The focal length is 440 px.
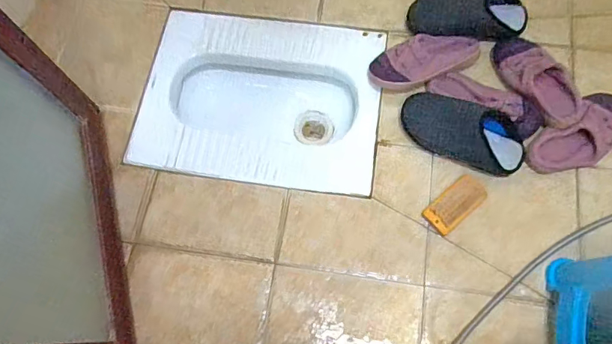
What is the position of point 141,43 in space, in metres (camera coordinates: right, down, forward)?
(-0.379, -0.294, 1.027)

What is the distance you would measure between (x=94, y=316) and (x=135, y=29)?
65.8 centimetres

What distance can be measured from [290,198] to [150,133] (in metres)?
0.333

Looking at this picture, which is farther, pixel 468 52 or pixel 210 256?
pixel 468 52

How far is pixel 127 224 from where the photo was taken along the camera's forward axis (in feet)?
2.921

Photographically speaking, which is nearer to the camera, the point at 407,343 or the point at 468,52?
the point at 407,343

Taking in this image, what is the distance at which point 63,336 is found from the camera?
665mm

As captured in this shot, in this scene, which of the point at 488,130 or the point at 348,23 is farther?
the point at 348,23

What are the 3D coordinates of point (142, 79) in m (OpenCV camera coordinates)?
(-0.371, -0.210, 1.005)

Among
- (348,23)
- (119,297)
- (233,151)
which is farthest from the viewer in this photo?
(348,23)

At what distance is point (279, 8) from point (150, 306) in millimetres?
734

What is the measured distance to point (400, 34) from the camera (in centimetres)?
104.4

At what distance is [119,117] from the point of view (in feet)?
3.212

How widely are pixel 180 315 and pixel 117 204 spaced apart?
265 millimetres

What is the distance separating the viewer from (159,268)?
0.861 m

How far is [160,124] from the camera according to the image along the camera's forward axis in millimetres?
951

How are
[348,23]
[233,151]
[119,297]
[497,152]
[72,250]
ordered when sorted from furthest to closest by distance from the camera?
[348,23] > [233,151] > [497,152] > [119,297] > [72,250]

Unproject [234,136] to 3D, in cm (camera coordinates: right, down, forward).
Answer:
(-15.6, -7.8, 96.6)

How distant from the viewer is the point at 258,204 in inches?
35.81

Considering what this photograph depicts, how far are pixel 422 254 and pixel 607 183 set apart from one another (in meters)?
0.411

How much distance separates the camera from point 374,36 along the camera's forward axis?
1.048m

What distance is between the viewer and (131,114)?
990 millimetres

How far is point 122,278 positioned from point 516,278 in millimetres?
758
